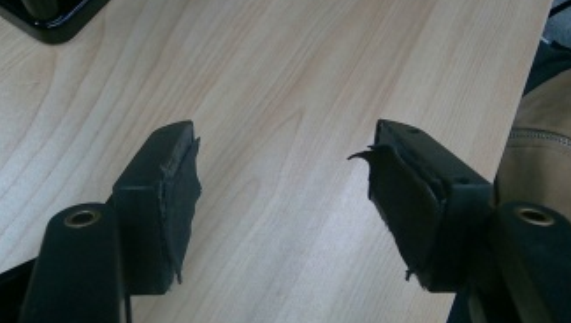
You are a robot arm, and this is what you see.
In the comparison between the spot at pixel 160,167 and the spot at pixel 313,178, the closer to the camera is the spot at pixel 160,167.
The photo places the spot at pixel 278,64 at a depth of 22.4 cm.
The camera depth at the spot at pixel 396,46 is 25.4 cm.
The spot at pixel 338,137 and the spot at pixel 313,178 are 3.0 cm apart.
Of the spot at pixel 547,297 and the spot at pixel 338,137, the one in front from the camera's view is the spot at pixel 547,297.
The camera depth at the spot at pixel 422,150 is 9.1 cm.
